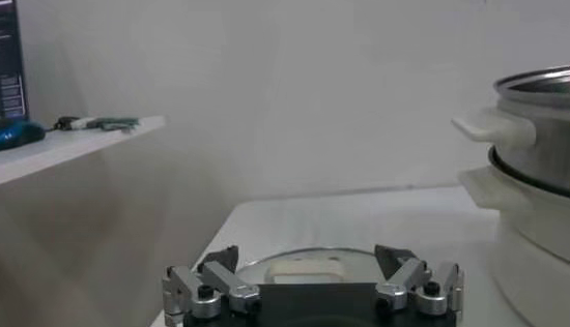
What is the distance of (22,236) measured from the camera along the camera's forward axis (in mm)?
881

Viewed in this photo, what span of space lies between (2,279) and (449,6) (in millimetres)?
1266

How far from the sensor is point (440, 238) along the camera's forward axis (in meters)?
0.48

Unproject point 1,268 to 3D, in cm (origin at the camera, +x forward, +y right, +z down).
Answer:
(92.6, -77.5, 28.7)

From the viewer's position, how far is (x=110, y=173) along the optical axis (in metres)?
0.78

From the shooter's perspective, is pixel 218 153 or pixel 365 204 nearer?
pixel 365 204

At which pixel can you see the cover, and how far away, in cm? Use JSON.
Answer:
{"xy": [308, 264], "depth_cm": 34.3}

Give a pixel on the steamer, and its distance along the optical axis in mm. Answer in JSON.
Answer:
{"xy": [567, 144], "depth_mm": 233}

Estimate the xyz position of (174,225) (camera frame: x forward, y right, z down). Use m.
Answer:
(0.794, -0.257, 0.144)

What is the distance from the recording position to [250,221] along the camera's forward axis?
2.053 ft

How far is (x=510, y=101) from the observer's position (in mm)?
283

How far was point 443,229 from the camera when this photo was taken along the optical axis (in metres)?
0.51

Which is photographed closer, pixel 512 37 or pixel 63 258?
pixel 512 37

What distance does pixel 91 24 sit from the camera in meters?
0.69

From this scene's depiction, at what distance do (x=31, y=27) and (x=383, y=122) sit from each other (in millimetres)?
749

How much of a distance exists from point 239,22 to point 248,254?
1.388ft

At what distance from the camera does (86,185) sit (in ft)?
2.64

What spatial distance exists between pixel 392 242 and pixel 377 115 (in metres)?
0.26

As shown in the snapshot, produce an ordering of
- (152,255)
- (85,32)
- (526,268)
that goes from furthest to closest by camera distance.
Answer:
(152,255) → (85,32) → (526,268)
